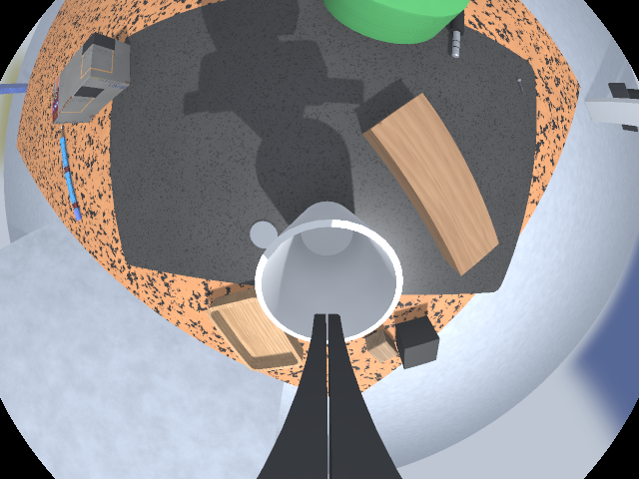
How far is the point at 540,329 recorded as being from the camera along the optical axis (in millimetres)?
1154

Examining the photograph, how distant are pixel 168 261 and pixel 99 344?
16.72 inches

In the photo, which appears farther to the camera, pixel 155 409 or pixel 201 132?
pixel 155 409

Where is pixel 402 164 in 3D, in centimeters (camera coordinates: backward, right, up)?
(-12.9, 5.3, 4.8)

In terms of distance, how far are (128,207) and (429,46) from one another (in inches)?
12.80

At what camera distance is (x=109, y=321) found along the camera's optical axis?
0.350 meters

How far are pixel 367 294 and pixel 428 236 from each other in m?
0.095

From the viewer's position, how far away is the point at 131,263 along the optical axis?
0.648ft

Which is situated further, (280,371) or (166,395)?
(166,395)

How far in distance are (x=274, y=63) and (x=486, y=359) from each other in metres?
2.055

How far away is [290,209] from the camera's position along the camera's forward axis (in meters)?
0.173

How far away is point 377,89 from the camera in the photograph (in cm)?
13.7

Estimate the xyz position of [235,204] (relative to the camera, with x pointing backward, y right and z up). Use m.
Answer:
(-0.172, -0.069, 0.029)

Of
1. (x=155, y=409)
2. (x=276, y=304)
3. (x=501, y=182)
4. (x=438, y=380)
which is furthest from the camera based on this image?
(x=438, y=380)

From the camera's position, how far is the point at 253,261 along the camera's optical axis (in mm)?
191

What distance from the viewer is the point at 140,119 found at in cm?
14.1

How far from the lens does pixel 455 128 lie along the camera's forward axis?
14.4cm
